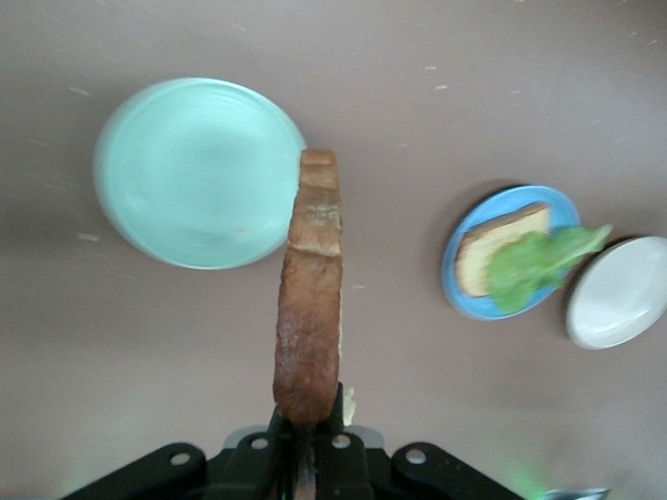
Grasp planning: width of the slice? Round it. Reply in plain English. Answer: The true width of the slice is 2 cm.
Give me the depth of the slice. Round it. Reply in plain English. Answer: The slice has a depth from the camera of 13 cm.
